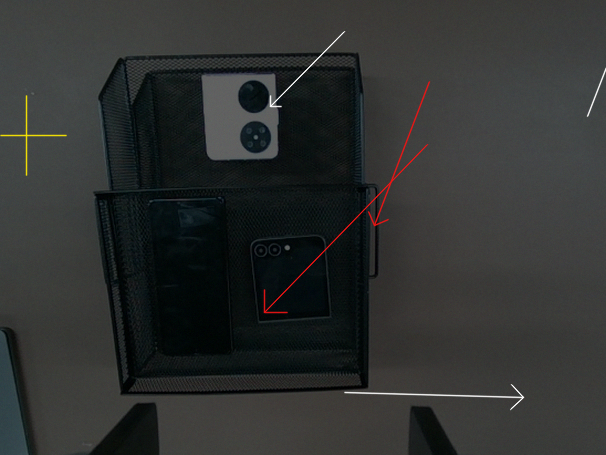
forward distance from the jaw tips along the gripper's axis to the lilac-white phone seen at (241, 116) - 29.2 cm
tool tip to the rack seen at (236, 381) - 28.7 cm
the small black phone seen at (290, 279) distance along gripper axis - 24.8 cm
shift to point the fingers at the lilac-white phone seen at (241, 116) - 6.2 cm left, 17.3 cm up
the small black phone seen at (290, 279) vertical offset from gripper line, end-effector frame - 1.3 cm up
